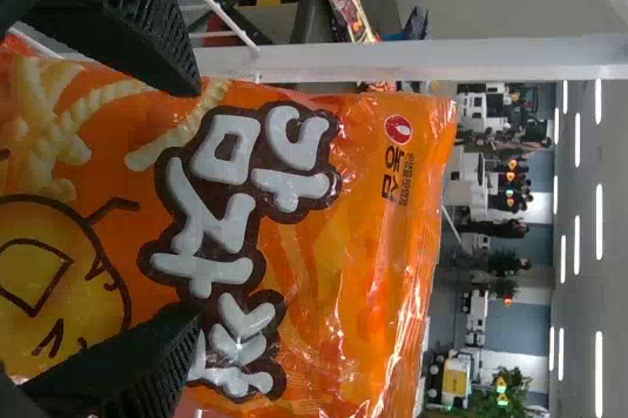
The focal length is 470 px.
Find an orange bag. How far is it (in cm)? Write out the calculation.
Location: (275, 208)
Edges: (196, 396), (229, 81)
Span in pixels = sqrt((229 - 196)^2 + (396 - 81)^2) = 317 px
Real span: about 12.3 cm
Depth = focal length * real span / span in pixels = 470 * 12.3 / 317 = 18.2 cm
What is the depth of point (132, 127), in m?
0.18
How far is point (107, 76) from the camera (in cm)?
18.4
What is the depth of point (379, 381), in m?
0.17
